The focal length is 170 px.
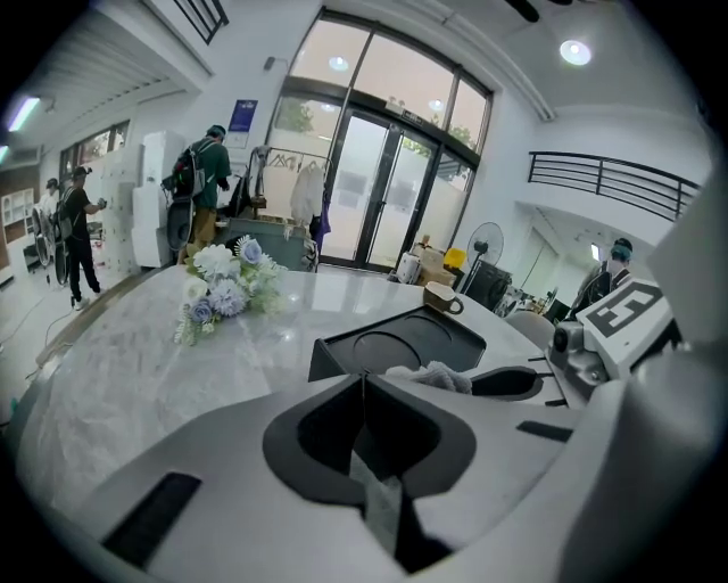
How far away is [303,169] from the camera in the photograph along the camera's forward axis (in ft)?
6.117

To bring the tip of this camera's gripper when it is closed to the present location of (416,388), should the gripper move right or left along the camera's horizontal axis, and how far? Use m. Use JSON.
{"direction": "right", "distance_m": 0.021}

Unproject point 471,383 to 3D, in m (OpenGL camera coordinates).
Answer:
(0.090, -0.074, -0.118)

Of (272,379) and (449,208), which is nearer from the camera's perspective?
(272,379)

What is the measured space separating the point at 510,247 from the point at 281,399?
4680 millimetres

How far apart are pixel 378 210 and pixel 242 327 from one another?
2.703m

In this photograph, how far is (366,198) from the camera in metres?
2.445

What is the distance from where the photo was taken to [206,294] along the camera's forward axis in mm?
223

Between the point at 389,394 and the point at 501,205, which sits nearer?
the point at 389,394

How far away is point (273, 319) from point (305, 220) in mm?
2093

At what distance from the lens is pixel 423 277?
101.35 inches

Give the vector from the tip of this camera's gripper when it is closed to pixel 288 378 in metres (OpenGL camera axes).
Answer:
(-0.104, -0.060, -0.092)

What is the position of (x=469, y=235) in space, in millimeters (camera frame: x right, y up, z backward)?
(1987, 1060, -2817)

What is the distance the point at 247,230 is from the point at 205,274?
184.3 centimetres

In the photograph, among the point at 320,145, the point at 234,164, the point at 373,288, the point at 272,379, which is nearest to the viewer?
the point at 272,379

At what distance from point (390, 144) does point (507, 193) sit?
8.193 feet

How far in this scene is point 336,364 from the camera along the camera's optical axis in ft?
0.499

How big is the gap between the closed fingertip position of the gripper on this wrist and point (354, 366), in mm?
63

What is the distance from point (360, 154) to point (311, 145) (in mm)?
702

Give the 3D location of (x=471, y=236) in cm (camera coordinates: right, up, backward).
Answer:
(198.9, 101.8, -275.1)

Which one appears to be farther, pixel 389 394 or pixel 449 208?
pixel 449 208

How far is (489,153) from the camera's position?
2210 mm

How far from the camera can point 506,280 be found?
8.469 ft

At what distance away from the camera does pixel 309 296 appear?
40.1cm

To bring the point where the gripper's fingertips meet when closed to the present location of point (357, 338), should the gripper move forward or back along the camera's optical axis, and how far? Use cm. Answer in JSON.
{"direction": "forward", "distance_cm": 9.7}

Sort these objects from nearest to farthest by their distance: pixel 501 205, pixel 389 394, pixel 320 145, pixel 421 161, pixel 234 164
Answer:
pixel 389 394 → pixel 234 164 → pixel 320 145 → pixel 421 161 → pixel 501 205

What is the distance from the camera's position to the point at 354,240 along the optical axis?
271.8cm
